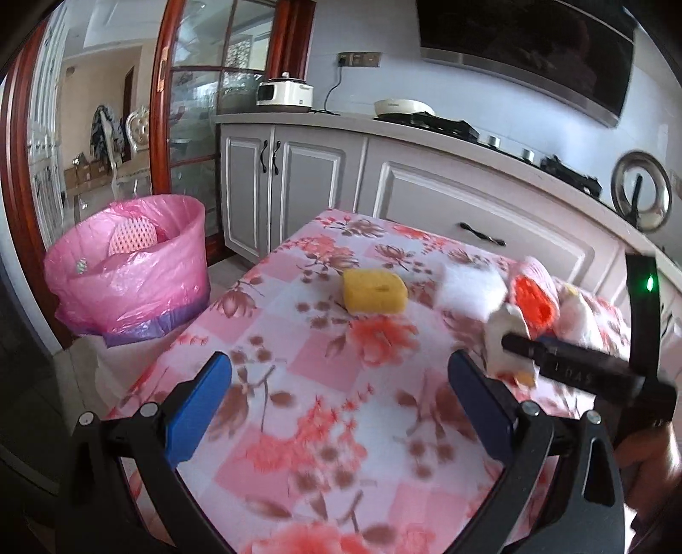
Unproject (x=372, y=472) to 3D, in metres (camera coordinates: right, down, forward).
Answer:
(0.022, 0.131, 0.144)

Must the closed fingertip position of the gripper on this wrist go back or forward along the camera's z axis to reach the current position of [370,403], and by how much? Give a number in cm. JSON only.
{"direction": "forward", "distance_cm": 6.1}

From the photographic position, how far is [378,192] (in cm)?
70.3

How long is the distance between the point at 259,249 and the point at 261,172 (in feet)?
1.162

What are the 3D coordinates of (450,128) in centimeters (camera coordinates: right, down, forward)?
(34.5, -47.5, 67.3)

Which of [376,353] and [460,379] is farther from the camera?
[376,353]

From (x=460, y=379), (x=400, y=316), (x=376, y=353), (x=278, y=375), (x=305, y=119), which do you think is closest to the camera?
(x=460, y=379)

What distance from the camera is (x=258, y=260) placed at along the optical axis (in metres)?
1.178

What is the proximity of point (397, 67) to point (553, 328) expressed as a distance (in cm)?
125.6

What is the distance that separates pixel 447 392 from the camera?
204mm

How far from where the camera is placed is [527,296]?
0.275 metres

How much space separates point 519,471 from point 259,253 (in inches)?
47.21

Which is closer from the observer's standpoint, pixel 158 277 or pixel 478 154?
pixel 158 277

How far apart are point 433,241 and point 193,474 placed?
485 millimetres

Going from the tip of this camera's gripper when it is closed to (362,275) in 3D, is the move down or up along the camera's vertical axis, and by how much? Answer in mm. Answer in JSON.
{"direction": "up", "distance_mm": 41}

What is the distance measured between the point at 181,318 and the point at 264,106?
1159 mm

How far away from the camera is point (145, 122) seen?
208.1 centimetres

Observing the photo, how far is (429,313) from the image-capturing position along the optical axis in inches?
11.51

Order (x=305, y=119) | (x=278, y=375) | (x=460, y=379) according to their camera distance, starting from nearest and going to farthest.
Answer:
(x=460, y=379), (x=278, y=375), (x=305, y=119)

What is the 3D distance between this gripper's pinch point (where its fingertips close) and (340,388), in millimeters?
88

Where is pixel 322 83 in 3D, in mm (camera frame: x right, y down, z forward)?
(-98, -1094, 1162)

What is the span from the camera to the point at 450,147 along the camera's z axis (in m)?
0.515

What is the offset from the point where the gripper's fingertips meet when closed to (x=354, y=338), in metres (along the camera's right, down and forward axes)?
(0.013, 0.020, 0.118)

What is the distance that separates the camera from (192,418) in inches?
2.87

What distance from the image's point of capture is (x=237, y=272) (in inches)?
51.41

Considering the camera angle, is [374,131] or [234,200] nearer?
[374,131]

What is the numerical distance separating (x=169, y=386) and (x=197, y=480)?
85mm
